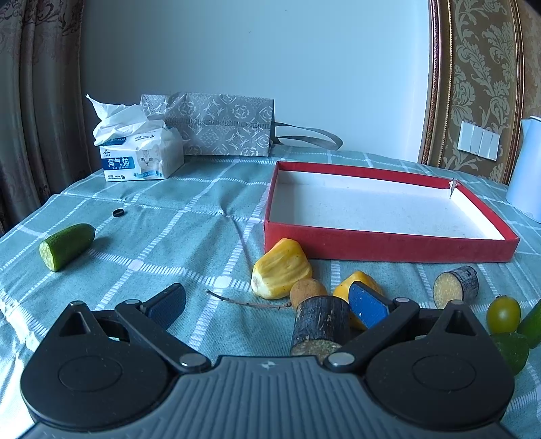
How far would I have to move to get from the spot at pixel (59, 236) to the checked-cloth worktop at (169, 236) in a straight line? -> 0.122 metres
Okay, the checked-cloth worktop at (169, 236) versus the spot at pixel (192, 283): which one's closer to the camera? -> The spot at pixel (192, 283)
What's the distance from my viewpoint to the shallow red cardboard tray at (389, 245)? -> 0.205 metres
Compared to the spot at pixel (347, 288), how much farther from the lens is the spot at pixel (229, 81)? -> 0.525 metres
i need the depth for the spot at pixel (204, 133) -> 0.466 metres
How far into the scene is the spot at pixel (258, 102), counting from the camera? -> 0.436 metres
